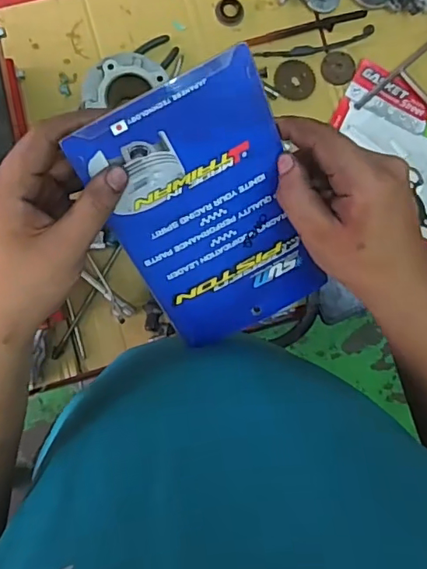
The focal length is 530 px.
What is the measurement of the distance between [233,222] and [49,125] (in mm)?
139

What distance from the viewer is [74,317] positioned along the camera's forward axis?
725 millimetres

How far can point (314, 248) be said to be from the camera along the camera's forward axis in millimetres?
354

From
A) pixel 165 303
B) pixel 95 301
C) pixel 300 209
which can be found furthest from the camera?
pixel 95 301

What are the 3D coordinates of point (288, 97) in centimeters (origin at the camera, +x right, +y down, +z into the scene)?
(11.1, -27.8, 77.3)

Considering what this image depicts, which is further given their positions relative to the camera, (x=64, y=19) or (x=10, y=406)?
(x=64, y=19)

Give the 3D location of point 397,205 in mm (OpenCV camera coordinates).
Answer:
(113, -49, 327)

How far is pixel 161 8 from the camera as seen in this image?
746 mm

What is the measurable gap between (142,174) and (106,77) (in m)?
0.390

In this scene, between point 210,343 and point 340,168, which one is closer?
point 340,168

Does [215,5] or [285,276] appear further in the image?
[215,5]

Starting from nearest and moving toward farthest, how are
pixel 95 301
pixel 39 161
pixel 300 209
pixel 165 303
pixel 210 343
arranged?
1. pixel 39 161
2. pixel 300 209
3. pixel 165 303
4. pixel 210 343
5. pixel 95 301

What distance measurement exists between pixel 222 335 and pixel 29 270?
0.568 ft

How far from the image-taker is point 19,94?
700mm

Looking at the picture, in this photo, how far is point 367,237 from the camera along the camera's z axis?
1.082 ft

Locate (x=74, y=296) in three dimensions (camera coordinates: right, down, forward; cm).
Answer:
(-19.2, 1.6, 72.2)

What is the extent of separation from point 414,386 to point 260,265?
14.7 centimetres

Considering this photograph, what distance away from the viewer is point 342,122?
78.0cm

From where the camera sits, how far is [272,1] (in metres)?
0.770

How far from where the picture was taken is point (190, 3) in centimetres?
75.3

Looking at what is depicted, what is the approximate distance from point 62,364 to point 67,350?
2.0 centimetres

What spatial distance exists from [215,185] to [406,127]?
563 millimetres

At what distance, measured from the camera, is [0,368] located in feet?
1.051
